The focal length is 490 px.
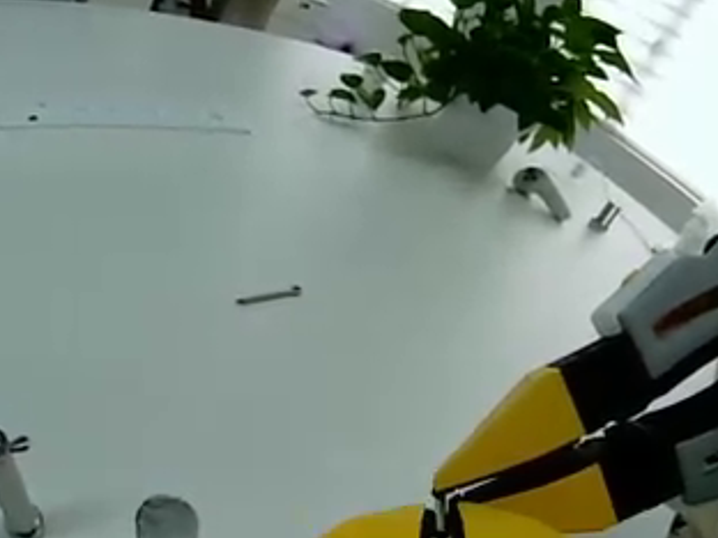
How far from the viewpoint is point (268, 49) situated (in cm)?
94.6

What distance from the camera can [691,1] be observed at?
5.639 feet

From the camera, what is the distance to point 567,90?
68.1 centimetres

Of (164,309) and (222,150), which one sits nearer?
(164,309)

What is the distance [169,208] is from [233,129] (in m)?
0.201

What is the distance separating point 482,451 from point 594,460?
31 mm

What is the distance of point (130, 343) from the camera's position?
24.6cm

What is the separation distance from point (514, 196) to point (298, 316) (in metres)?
0.590

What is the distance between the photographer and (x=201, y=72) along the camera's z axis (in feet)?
2.151

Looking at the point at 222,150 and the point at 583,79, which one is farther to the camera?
the point at 583,79

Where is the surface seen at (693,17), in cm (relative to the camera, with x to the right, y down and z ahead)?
(155.8, -127.4, 172.7)

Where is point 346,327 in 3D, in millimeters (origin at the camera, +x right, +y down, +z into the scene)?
(-9, 40, 336)

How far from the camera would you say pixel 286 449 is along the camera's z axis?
236mm

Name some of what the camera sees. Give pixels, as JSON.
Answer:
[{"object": "crossed pin", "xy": [5, 483]}]

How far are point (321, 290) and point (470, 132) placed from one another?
507 millimetres

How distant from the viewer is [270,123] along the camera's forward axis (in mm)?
594

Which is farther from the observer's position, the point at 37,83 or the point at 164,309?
the point at 37,83

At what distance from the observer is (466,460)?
0.404 ft
